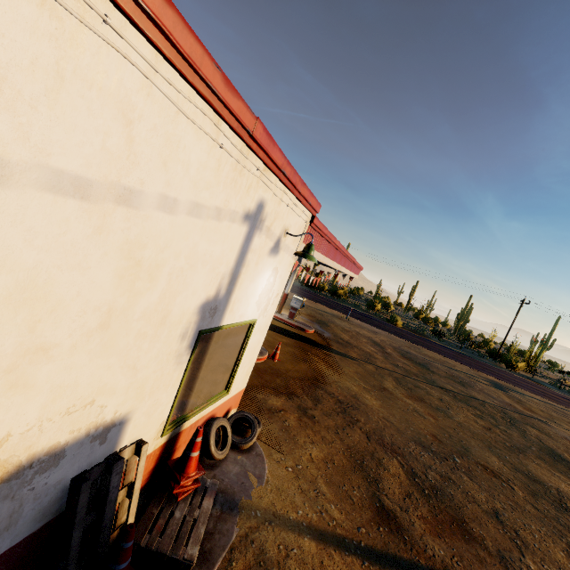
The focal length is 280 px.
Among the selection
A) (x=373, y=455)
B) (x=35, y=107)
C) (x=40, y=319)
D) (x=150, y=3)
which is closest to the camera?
(x=35, y=107)

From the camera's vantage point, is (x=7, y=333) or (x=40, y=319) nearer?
(x=7, y=333)

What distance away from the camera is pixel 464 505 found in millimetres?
6480

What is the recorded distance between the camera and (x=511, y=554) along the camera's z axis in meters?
5.56

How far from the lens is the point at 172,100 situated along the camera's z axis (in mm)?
2088

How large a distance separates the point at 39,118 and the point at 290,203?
3538 mm

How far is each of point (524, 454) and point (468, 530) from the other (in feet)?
23.1

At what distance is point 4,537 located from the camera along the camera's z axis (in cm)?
228

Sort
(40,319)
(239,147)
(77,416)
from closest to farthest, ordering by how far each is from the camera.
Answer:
(40,319) < (77,416) < (239,147)

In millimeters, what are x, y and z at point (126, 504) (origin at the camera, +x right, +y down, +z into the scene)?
(-1907, 2648, 3438)

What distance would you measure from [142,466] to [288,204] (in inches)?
159

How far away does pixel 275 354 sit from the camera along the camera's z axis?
10.7 meters

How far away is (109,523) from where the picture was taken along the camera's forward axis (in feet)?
10.0

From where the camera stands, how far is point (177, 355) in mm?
3475

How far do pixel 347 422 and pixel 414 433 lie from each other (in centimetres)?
264

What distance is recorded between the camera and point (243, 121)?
2773mm

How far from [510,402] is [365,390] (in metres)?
12.4

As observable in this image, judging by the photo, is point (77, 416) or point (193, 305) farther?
point (193, 305)

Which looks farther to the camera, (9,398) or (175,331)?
(175,331)

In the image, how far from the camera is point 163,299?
286 centimetres

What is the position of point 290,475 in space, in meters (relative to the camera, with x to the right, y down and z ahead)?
(0.11, 3.62, 5.42)

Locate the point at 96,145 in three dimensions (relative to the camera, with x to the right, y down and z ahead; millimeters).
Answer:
(-1173, -868, 1775)

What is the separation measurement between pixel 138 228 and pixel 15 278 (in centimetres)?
84
